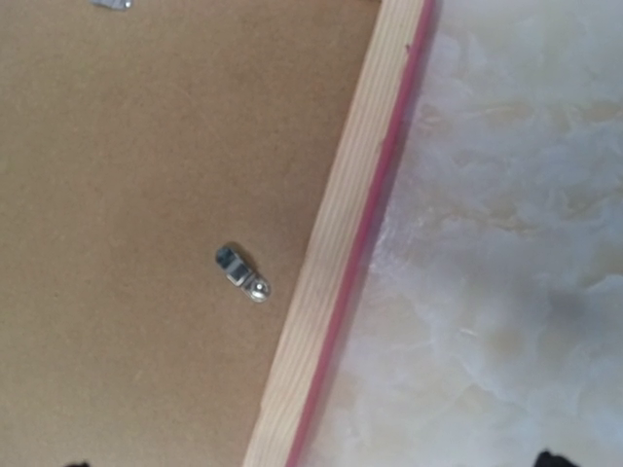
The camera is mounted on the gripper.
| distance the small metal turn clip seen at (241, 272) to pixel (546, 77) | 13 centimeters |
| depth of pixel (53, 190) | 20 centimeters |
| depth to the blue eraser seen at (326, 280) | no blue eraser in this image |
